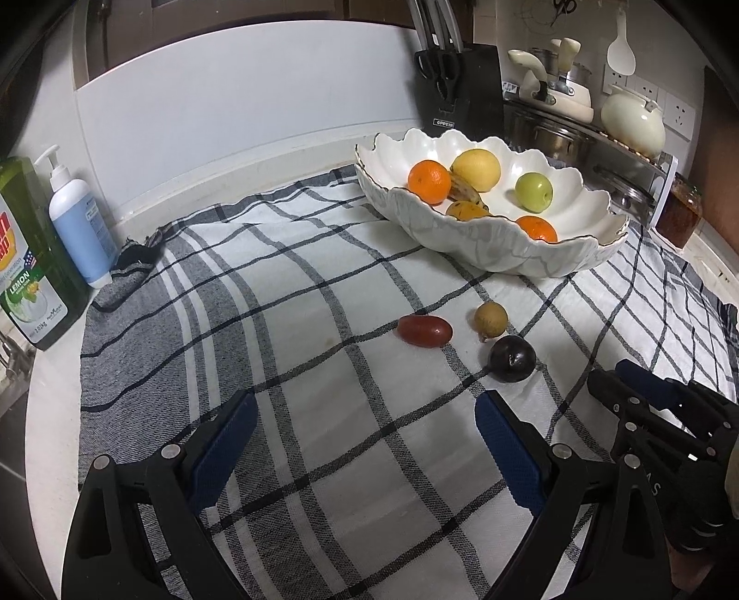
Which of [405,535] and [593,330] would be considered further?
[593,330]

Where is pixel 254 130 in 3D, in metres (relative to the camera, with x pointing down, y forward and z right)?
(-0.248, 0.306, -0.152)

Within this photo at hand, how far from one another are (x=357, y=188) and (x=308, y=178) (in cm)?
7.1

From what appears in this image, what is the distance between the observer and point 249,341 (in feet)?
0.59

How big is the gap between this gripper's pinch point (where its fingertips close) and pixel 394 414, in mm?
29

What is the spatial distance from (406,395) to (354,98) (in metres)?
0.43

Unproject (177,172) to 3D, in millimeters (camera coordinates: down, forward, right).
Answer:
(-184, 277, -247)

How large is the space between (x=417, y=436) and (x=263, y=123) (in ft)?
1.32

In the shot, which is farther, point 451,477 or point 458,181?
point 458,181

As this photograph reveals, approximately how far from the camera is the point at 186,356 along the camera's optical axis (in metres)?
0.17

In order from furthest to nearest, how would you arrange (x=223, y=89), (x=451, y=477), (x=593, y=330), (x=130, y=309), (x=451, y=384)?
(x=223, y=89) > (x=130, y=309) > (x=593, y=330) > (x=451, y=384) > (x=451, y=477)

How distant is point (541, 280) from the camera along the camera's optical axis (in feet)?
0.71

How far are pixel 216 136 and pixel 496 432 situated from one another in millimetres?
412

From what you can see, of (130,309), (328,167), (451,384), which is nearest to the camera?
(451,384)

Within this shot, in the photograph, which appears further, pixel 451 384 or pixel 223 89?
pixel 223 89

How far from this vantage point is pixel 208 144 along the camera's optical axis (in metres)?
0.28

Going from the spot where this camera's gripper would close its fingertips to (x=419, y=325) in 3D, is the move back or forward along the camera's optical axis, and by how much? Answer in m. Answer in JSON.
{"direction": "forward", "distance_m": 0.038}

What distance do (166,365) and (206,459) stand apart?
0.461 feet

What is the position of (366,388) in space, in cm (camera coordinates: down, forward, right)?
(4.2, 15.6, 0.0)

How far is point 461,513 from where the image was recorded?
0.348 ft

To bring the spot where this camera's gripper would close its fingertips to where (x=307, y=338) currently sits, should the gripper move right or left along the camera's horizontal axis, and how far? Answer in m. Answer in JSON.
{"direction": "left", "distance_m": 0.038}

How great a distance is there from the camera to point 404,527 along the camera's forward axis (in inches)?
4.10

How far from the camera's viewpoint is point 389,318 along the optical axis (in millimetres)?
190

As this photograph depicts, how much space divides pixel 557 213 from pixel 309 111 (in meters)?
0.36

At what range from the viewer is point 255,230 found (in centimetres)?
26.7

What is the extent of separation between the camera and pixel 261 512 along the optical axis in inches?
4.23

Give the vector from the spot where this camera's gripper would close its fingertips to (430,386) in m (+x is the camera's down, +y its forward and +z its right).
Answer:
(0.006, 0.025, 0.037)
